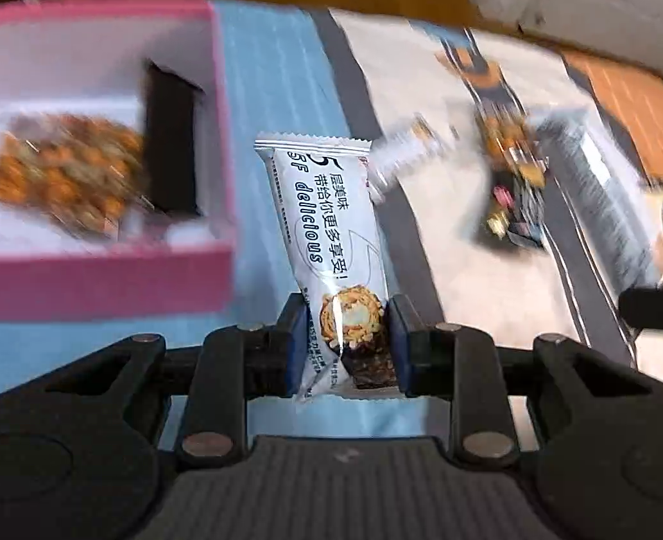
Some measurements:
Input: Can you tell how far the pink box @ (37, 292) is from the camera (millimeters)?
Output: It's about 248 millimeters away.
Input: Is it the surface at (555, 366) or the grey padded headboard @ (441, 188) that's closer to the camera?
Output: I can't tell, because I don't see any grey padded headboard.
